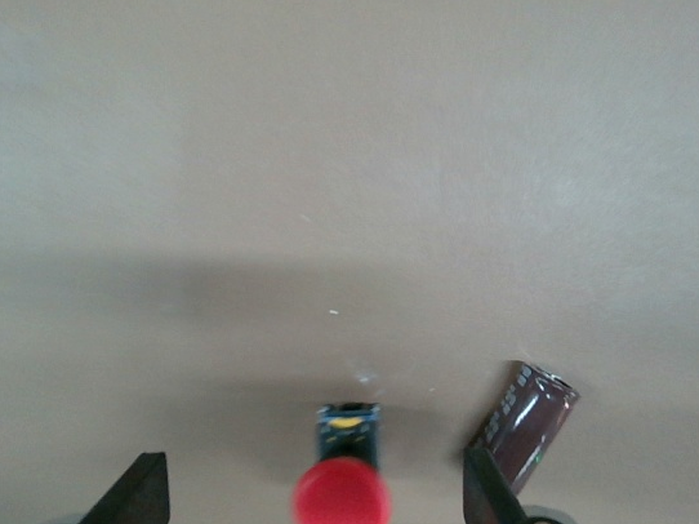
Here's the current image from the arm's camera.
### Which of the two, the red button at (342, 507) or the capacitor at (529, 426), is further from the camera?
capacitor

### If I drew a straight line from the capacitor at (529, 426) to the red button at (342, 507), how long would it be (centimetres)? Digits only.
10.5

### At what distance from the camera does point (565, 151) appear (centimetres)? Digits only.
24.9

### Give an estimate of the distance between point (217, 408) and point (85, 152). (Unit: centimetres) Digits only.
15.3

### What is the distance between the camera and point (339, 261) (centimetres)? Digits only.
26.0

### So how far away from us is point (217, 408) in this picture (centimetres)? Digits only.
26.9

